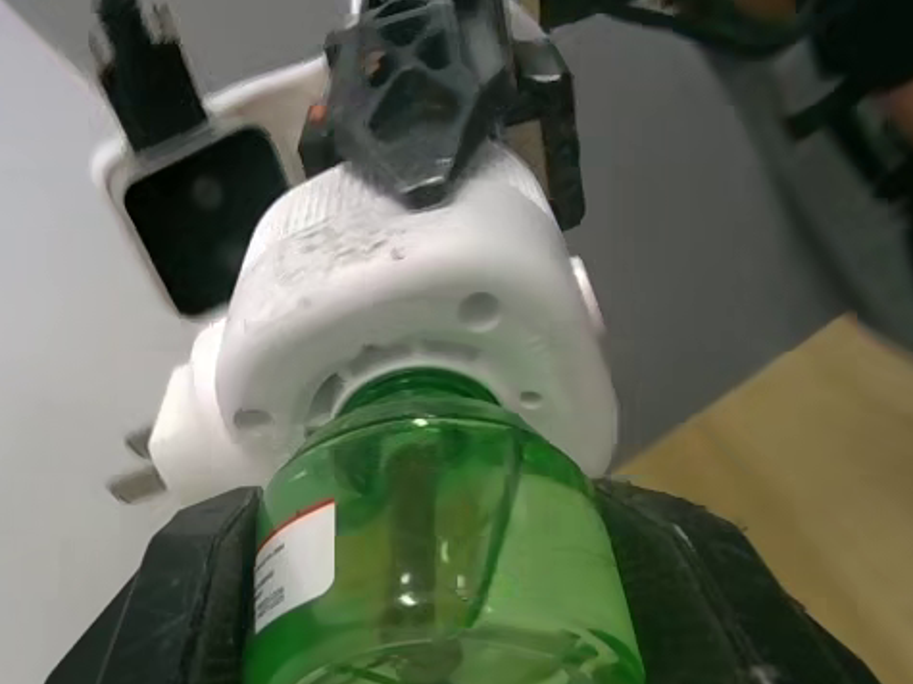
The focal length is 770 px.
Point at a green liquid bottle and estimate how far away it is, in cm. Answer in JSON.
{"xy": [435, 596], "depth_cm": 6.9}
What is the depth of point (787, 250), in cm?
83.8
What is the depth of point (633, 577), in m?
0.079
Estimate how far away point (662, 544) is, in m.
0.075
